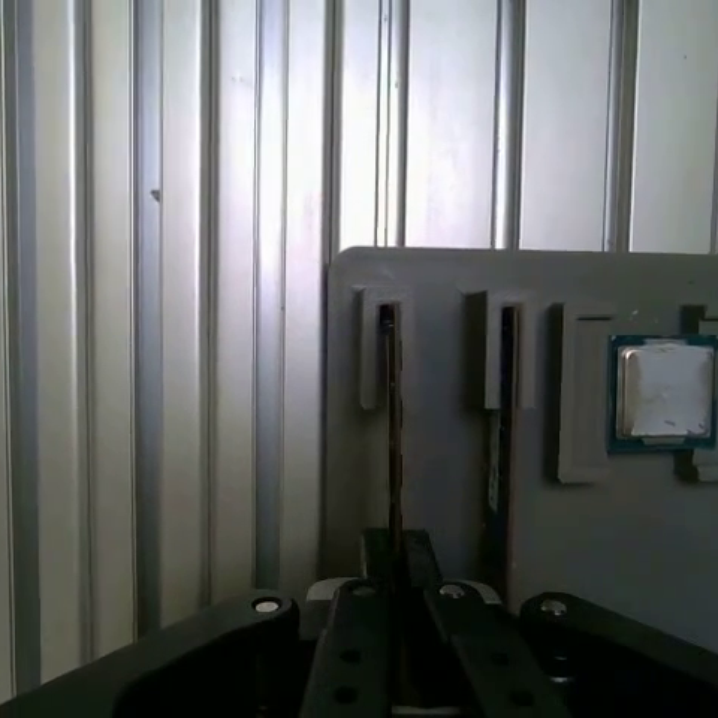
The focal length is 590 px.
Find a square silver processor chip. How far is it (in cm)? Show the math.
Location: (666, 374)
Endpoints: (664, 340), (664, 440)
Span in the image = 440 - 340 = 100 px
Physical span ~ 3.2 cm
Distance from the camera = focal length * physical span / span in the image = 590 * 3.2 / 100 = 18.9 cm
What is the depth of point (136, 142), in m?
0.189
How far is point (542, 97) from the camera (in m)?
0.196
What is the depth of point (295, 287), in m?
0.194
